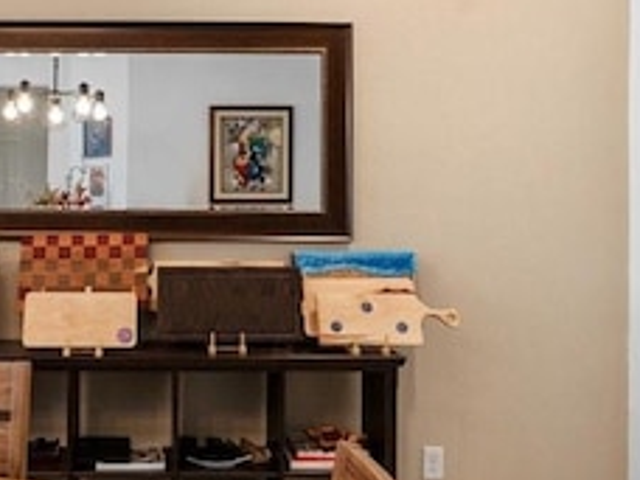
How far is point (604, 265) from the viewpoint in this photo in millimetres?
3503

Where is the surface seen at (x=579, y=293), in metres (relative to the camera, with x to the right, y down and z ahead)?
(0.91, 0.19, 3.49)

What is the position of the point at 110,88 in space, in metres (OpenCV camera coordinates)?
(-0.77, -0.56, 3.07)

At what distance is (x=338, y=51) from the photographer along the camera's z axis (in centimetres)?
325

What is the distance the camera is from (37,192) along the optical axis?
3023 millimetres

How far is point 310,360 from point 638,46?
1691 millimetres

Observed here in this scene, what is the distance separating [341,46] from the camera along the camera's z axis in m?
3.25

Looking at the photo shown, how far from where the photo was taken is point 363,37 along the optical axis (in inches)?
129

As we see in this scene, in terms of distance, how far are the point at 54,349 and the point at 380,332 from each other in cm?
109

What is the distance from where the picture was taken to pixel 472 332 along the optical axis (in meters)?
3.40

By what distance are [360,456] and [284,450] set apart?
1830mm

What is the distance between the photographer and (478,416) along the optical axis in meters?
3.42

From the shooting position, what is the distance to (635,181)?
3.46m

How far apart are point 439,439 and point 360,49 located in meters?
1.47

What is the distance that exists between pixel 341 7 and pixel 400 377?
1.39m

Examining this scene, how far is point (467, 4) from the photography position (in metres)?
3.36

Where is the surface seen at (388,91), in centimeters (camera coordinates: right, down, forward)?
(23, -55, 331)

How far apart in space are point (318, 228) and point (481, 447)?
101 centimetres
